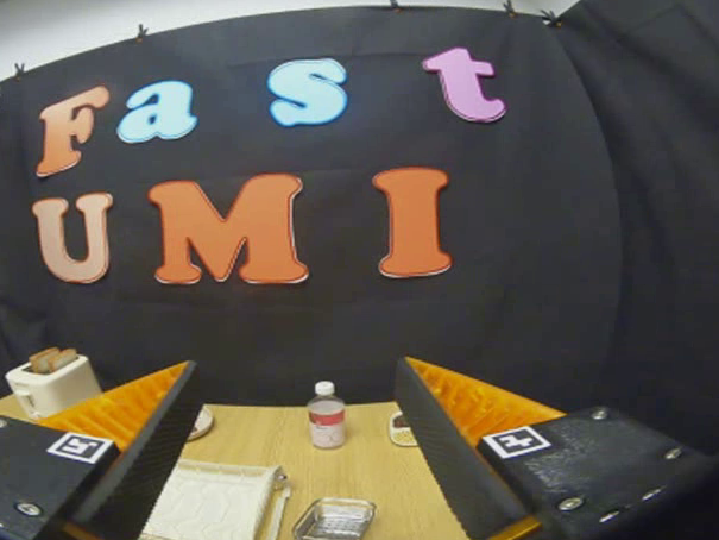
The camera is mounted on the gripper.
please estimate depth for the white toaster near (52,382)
0.465 m
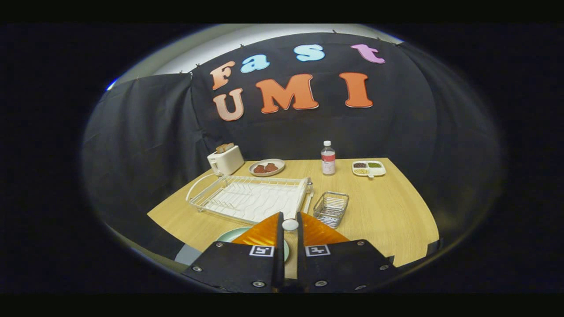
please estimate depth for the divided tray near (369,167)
0.524 m
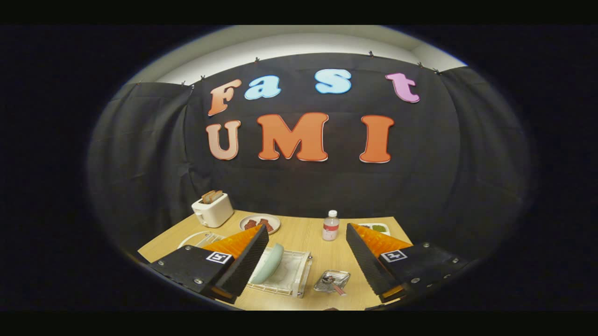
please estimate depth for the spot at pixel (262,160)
0.719 m
